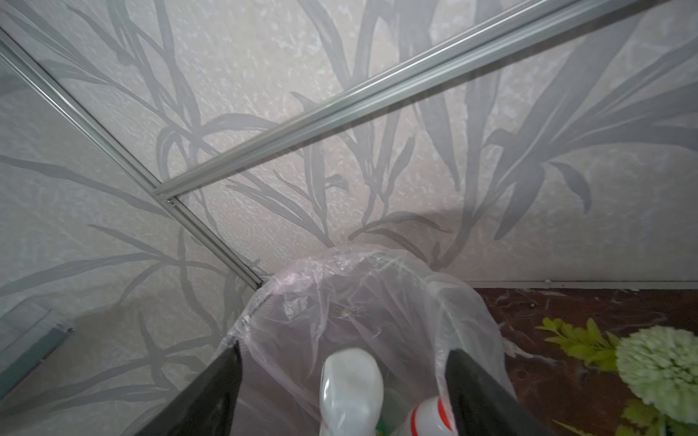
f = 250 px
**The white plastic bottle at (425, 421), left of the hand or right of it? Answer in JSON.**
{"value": "right"}

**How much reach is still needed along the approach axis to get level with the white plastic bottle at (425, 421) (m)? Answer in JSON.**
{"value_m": 0.07}

